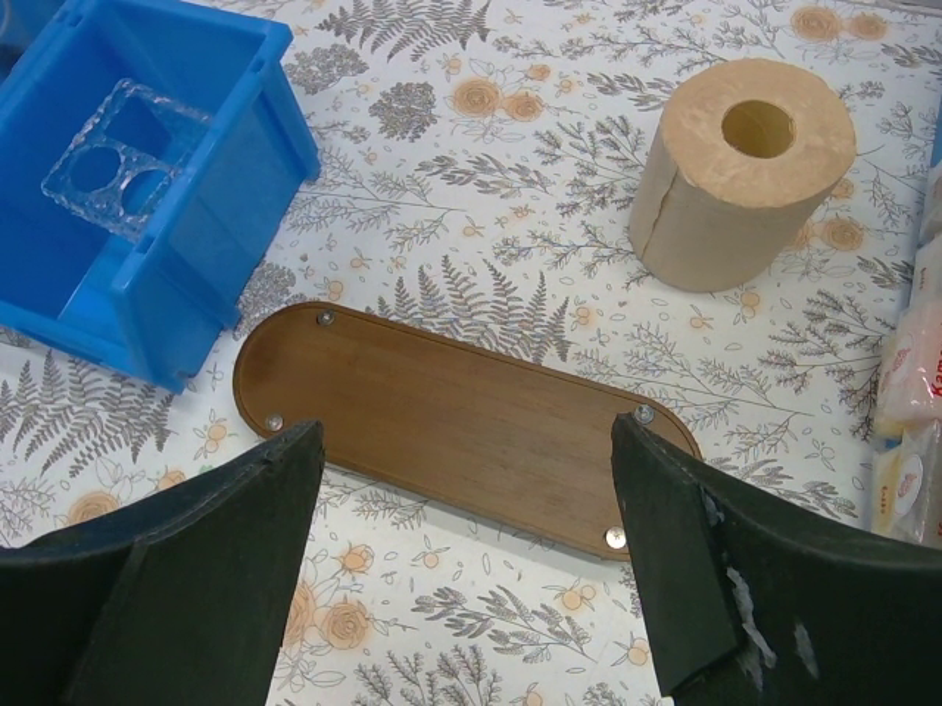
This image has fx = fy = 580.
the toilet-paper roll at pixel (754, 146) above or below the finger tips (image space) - above
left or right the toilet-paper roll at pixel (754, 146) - right
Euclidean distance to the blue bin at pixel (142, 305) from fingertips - 0.263 m
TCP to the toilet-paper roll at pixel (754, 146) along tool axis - 0.240 m
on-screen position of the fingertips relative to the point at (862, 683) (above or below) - above
